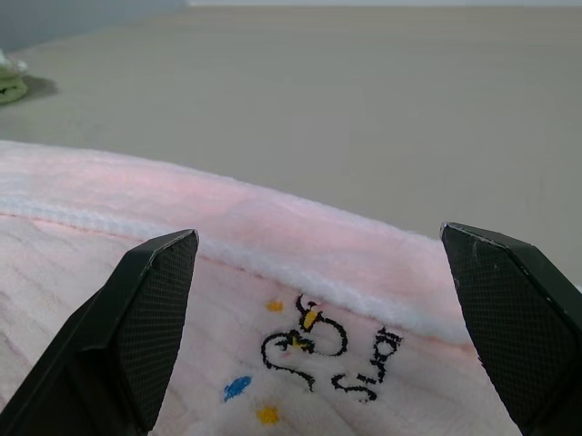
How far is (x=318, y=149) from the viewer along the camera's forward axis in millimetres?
254

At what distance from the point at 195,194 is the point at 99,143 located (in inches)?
5.93

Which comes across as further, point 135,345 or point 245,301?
point 245,301

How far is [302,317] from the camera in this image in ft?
0.463

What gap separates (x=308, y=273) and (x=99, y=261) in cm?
10.2

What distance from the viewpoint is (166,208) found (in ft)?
0.645

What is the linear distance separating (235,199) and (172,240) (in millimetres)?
111

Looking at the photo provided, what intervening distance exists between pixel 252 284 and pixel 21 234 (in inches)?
5.42

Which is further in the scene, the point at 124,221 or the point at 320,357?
the point at 124,221

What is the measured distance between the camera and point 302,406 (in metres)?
0.117

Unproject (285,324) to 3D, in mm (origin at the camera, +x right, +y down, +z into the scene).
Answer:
(-1, 42, 140)

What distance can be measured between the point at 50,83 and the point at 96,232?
14.56 inches

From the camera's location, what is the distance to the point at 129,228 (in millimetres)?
185

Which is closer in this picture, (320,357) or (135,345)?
(135,345)

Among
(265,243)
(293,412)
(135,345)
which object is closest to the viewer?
(135,345)

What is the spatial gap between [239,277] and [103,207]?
9.6 cm

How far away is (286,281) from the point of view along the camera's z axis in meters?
0.152

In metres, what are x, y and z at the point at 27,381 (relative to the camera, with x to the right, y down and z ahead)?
(-0.040, 0.025, 0.054)

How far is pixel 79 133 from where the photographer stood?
31.8 cm

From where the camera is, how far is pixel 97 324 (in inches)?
2.36

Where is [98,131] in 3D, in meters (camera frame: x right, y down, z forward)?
(-0.169, -0.078, 0.319)

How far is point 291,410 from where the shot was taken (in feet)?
0.382

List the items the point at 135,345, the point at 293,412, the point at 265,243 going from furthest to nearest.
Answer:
1. the point at 265,243
2. the point at 293,412
3. the point at 135,345
